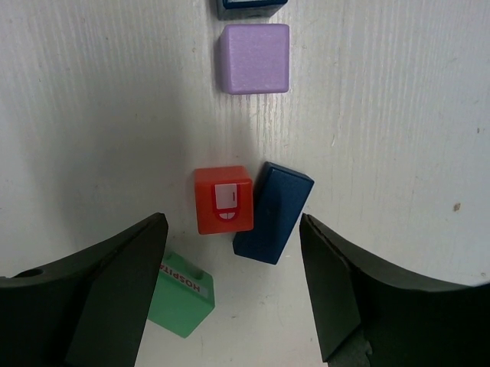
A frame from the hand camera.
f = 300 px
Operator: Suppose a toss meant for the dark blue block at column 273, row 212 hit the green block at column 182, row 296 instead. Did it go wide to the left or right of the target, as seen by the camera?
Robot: left
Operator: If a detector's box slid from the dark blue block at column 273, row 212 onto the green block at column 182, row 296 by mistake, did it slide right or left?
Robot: left
